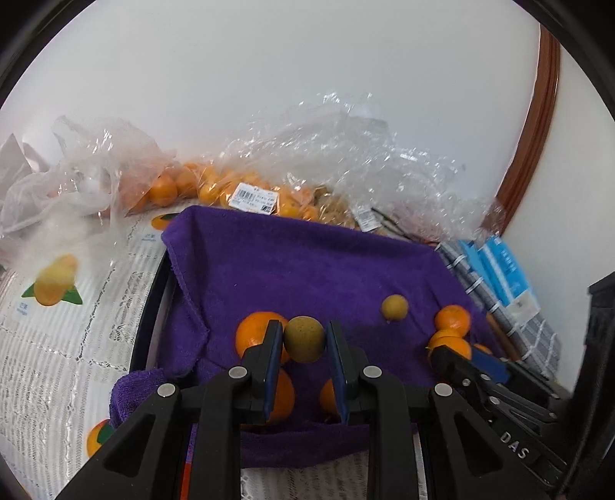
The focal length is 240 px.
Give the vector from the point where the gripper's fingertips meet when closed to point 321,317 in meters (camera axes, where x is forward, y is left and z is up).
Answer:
(0.071, -0.016, -0.009)

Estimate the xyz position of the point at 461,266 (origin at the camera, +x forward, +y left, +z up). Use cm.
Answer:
(27.3, -21.7, 0.1)

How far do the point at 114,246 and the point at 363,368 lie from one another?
0.254 meters

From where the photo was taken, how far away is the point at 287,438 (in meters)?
0.093

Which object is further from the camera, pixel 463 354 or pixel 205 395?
pixel 463 354

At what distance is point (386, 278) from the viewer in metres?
0.268

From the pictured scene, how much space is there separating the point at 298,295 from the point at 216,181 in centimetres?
19.7

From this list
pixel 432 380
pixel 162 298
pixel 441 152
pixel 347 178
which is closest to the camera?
pixel 162 298

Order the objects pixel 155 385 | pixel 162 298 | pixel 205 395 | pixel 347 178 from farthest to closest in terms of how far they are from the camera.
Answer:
1. pixel 347 178
2. pixel 162 298
3. pixel 155 385
4. pixel 205 395

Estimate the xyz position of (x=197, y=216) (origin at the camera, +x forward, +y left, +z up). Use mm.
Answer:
(214, 105, 50)

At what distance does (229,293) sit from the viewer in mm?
193

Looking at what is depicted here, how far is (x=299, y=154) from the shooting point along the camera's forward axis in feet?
1.079

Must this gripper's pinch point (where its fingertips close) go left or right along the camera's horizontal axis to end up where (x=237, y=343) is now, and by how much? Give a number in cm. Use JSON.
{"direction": "left", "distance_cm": 4.2}

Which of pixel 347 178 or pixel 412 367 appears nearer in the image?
pixel 412 367

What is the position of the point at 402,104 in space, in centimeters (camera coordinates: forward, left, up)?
(32.2, -17.8, 29.1)

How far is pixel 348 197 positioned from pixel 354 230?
0.277 feet

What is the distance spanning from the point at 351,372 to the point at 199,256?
0.170m

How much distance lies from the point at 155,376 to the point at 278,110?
0.365 metres

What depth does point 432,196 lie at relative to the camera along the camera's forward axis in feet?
1.316

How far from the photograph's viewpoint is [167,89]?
0.239m

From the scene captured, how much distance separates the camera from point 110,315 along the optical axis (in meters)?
0.140

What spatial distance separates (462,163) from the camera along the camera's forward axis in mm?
412

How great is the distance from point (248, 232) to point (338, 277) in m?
0.105

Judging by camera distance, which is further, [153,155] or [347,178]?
[347,178]

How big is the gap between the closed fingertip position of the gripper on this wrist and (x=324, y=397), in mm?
50

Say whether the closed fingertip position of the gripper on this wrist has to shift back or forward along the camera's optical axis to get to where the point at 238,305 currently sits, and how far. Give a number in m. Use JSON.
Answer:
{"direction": "forward", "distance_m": 0.056}

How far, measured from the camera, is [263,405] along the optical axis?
68 mm
